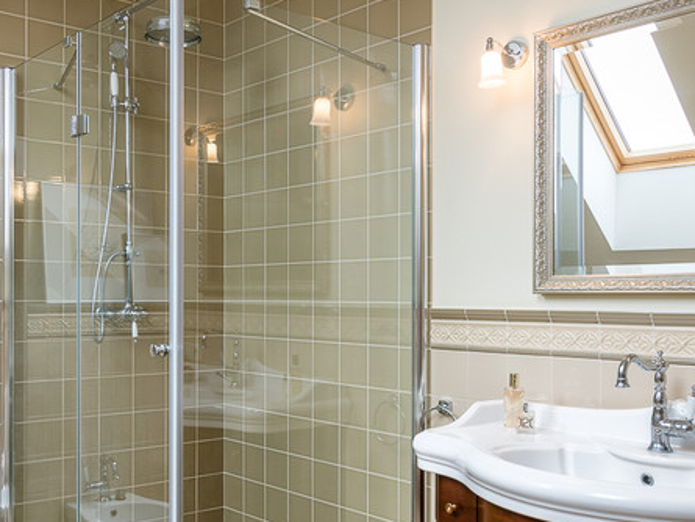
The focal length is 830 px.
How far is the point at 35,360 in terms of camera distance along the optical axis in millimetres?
2773

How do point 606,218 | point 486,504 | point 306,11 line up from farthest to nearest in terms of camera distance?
point 306,11
point 606,218
point 486,504

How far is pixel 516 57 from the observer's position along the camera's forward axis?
255 cm

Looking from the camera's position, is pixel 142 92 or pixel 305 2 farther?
pixel 305 2

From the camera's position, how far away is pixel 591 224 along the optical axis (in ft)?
7.70

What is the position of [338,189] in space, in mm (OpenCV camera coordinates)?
(-35, -216, 2650)

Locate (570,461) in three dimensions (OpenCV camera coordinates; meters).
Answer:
(0.57, 0.52, 2.14)

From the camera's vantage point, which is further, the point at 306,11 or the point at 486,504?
the point at 306,11

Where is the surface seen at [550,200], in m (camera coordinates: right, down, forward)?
(0.57, -0.16, 2.43)

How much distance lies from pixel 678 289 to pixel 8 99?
2288mm

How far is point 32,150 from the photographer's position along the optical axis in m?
2.85

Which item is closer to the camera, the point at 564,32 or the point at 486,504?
the point at 486,504

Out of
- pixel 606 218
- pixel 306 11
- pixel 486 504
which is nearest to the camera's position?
pixel 486 504

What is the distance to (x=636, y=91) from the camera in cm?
229

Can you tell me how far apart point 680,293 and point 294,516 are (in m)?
1.38

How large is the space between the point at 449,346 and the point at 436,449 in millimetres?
630

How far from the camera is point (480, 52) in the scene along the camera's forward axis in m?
2.69

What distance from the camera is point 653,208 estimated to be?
223 centimetres

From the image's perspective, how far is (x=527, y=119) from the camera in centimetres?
254

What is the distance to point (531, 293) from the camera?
2.48 metres

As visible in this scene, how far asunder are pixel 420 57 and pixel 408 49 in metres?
0.05

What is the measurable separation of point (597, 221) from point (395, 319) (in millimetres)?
723

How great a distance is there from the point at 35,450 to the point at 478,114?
1862mm
